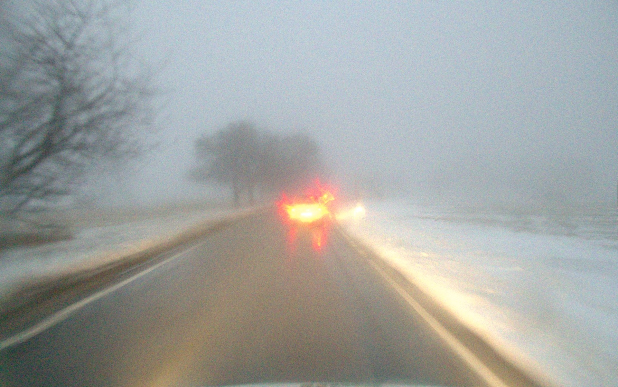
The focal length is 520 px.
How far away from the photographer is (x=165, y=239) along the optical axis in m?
16.2

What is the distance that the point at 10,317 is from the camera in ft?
21.1

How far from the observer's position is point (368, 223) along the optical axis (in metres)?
23.7

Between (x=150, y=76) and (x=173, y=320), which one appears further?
(x=150, y=76)

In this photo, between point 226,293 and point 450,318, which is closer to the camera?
point 450,318

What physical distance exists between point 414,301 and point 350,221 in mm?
18047

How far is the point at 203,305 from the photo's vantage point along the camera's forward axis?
6906mm

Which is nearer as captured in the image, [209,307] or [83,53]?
[209,307]

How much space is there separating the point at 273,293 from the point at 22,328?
344cm

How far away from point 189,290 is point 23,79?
689cm

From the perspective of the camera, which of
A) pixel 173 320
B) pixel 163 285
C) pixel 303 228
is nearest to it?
pixel 173 320

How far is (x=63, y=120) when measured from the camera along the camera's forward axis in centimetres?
1218

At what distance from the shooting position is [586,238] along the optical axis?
1823 cm

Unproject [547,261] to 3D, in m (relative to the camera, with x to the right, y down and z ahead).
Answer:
(5.46, 1.59, 12.18)

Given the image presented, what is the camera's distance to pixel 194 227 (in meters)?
21.1

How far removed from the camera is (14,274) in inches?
360

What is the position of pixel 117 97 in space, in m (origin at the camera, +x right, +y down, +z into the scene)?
(-5.02, -2.25, 13.26)

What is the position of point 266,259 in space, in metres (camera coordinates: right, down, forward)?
(-1.08, 1.48, 11.78)

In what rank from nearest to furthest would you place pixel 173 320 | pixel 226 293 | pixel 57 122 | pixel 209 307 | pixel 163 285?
pixel 173 320
pixel 209 307
pixel 226 293
pixel 163 285
pixel 57 122

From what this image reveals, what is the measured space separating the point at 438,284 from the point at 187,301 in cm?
385

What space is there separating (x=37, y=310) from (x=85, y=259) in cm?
390

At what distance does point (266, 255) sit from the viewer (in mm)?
12474

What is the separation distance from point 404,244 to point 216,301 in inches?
330
